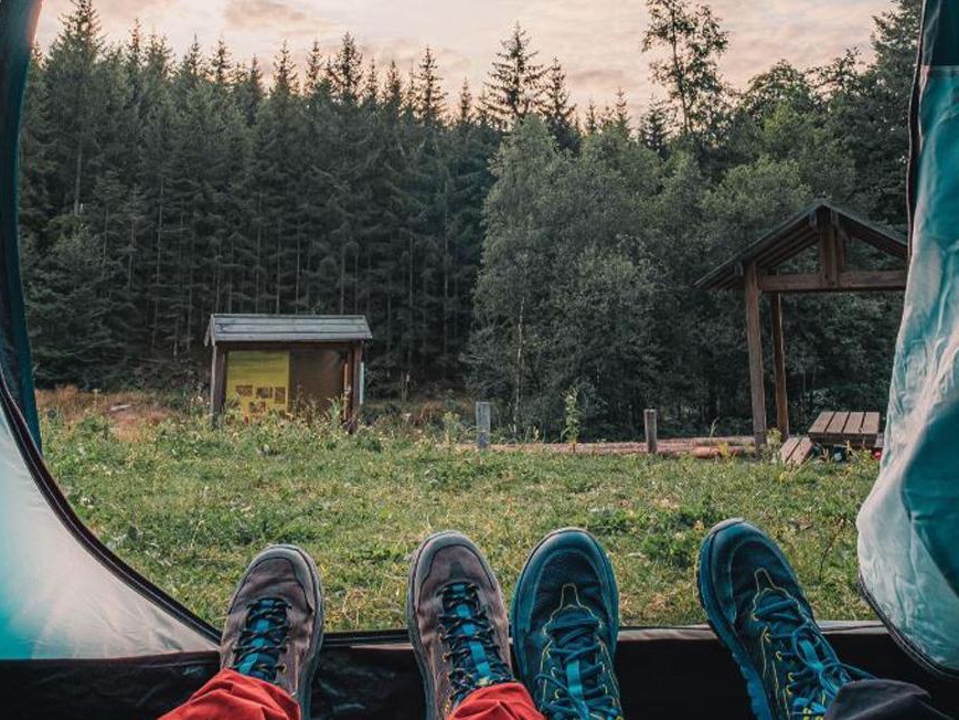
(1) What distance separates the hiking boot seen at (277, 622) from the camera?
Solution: 1.51 metres
